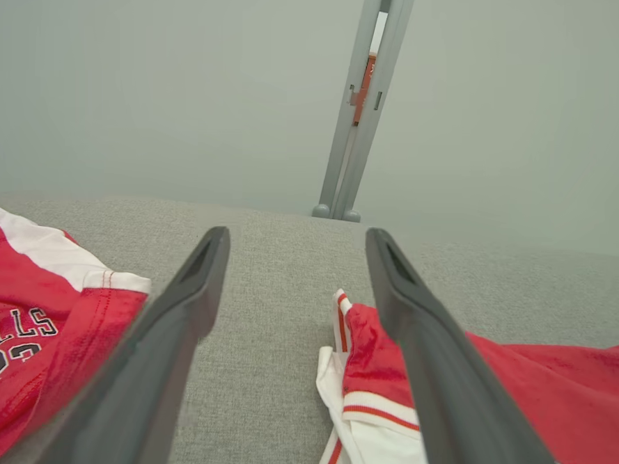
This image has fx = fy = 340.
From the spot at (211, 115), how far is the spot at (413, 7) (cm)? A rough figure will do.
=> 42 cm.
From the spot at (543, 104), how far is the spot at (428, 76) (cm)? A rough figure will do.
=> 26 cm.
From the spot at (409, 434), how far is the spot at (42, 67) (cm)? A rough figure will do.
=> 77 cm.
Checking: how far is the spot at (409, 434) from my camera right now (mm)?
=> 194 mm.
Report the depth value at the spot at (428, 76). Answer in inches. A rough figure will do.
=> 26 in.
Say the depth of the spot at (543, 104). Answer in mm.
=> 713 mm.
